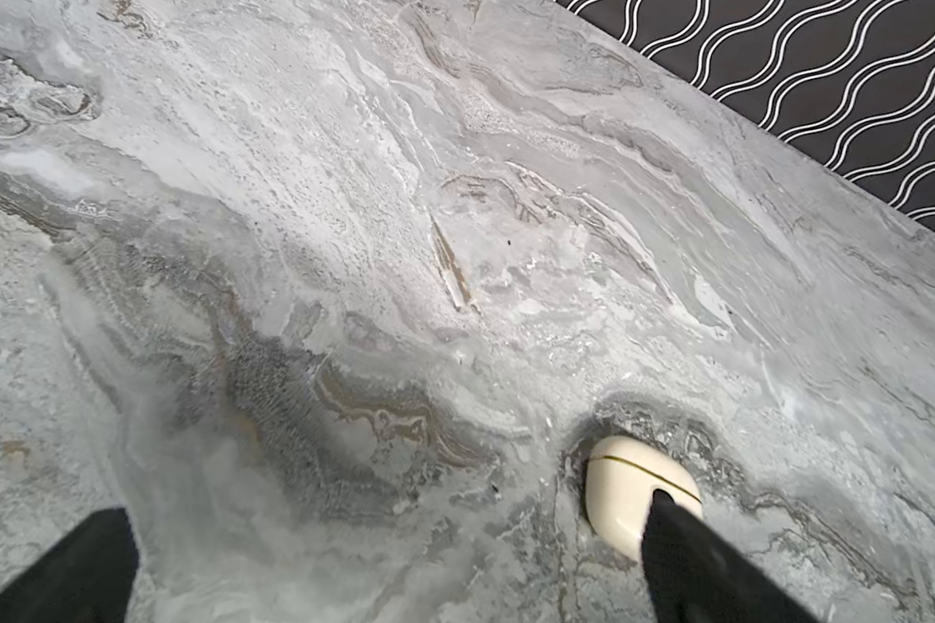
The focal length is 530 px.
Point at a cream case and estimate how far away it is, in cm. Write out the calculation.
Location: (626, 491)
Endpoints: (589, 524), (675, 460)
Span in pixels = sqrt((675 - 589)^2 + (524 - 460)^2) = 107 px
True span ≈ 4.9 cm
Distance = focal length * true span / span in pixels = 530 * 4.9 / 107 = 24.3 cm
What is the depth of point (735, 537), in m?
0.26
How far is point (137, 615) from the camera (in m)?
0.17
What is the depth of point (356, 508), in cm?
20.5
